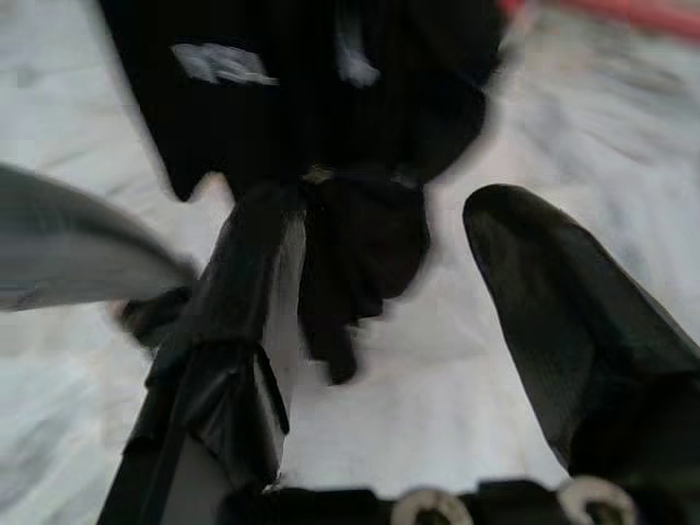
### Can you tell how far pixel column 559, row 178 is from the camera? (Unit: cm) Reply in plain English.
Estimated at 90.7 centimeters.

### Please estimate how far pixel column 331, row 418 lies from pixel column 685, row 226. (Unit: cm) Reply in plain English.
80.0 centimeters

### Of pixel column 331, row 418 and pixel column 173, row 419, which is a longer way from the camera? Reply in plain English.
It's pixel column 331, row 418.

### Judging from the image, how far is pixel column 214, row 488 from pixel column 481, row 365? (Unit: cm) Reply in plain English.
About 81.7 centimeters, straight-line.

